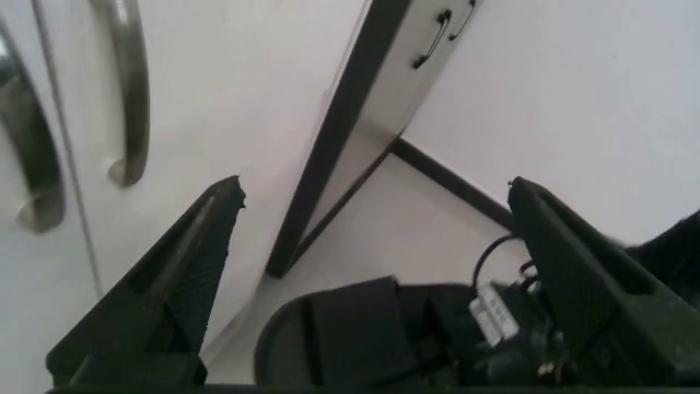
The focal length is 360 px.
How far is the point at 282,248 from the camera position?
0.62m

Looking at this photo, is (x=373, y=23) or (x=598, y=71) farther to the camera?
(x=598, y=71)

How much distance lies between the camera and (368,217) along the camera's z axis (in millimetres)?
956

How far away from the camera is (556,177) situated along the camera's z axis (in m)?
1.02

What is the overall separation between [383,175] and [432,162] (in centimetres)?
18.6

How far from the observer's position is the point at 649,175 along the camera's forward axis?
3.029 ft

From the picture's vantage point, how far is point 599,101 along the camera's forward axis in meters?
0.89

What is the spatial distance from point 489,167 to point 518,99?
0.22m

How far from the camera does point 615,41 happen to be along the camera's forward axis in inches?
31.97

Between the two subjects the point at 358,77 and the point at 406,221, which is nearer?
the point at 358,77

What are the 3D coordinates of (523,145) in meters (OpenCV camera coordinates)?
(0.499, -0.159, 1.018)

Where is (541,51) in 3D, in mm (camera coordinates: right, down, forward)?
(481, -370, 883)

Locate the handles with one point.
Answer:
(129, 89)

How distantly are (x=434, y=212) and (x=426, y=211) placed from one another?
33 mm

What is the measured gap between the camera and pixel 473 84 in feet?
3.25

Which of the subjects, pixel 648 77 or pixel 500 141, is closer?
pixel 648 77

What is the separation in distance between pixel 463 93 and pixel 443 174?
26.5 centimetres

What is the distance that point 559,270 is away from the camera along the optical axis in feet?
0.33
